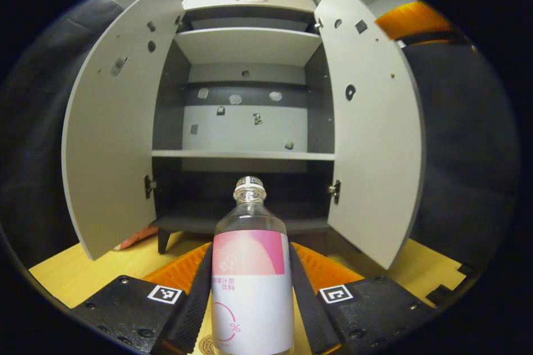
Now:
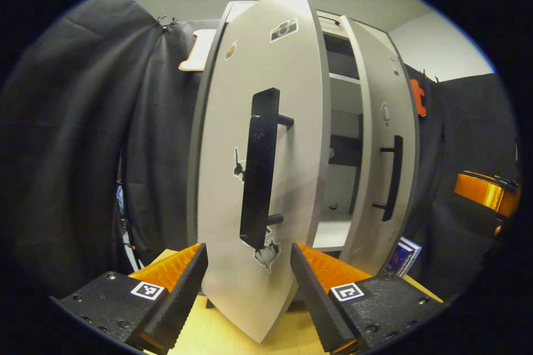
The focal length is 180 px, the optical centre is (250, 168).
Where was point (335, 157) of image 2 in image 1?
[281, 100]
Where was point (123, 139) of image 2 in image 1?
hidden
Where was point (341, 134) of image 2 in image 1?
[287, 82]
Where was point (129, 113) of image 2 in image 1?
hidden
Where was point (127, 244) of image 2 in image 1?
hidden
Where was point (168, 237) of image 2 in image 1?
hidden
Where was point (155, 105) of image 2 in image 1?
hidden
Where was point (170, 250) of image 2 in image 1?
hidden
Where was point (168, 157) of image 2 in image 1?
hidden
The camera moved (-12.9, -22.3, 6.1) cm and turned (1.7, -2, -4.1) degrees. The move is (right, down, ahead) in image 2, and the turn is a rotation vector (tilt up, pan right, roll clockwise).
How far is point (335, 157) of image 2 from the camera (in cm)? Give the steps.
Same point in image 1: (281, 100)
Lens distortion: too large to triangulate
Estimated depth: about 58.9 cm
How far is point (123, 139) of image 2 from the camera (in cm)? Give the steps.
Same point in image 1: hidden, so can't triangulate
Estimated depth: about 61.1 cm
